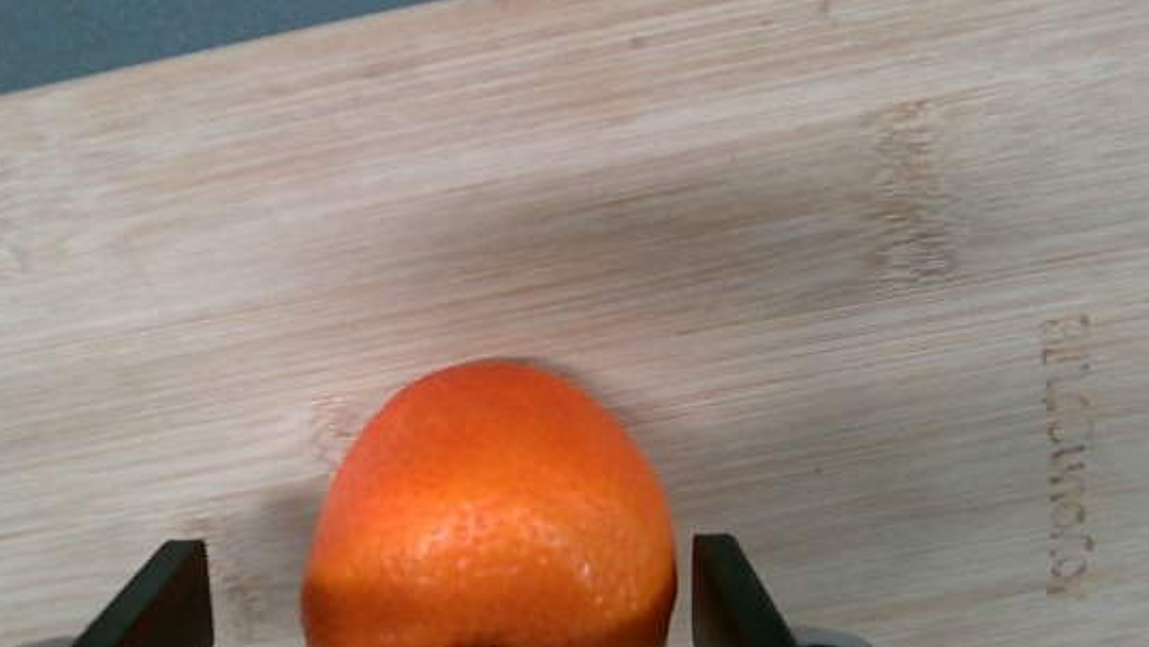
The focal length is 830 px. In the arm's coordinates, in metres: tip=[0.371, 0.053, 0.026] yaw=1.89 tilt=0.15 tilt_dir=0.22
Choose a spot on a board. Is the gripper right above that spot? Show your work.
Board: pixel (671, 184)
Going straight down, the gripper lands at: (454, 590)
Error right in the picture ≈ 0.044 m
Error up in the picture ≈ 0.078 m
Picture right, in the arm's axes = (cos(yaw), sin(yaw)) = (cos(1.89), sin(1.89)) = (-0.314, 0.949)
Picture up, in the arm's axes = (-sin(yaw), cos(yaw)) = (-0.949, -0.314)
Move = error right * picture right + error up * picture up = 0.044 * (-0.314, 0.949) + 0.078 * (-0.949, -0.314) = (-0.088, 0.017) m
Target = tip + move = (0.371, 0.053) + (-0.088, 0.017) = (0.283, 0.070) m
Distance to move = sqrt((-0.088)^2 + 0.017^2) = 0.090 m
Lined up (within 0.02 m)? 0.090 >= 0.02, so no
